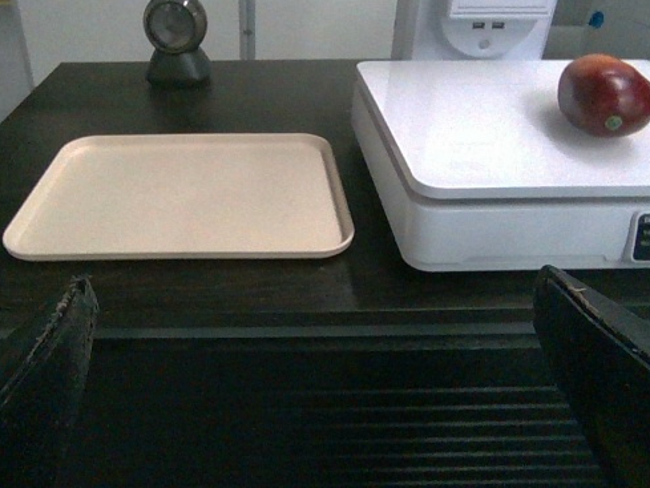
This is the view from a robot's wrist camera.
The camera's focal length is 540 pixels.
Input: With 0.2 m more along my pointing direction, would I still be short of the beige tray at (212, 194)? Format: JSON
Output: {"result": true}
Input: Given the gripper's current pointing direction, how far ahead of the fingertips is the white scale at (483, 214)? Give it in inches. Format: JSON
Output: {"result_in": 9.6}
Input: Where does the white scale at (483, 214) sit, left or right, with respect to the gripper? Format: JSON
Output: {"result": "right"}
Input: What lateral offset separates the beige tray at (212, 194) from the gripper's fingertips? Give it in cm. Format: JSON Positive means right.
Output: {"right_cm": -5.7}
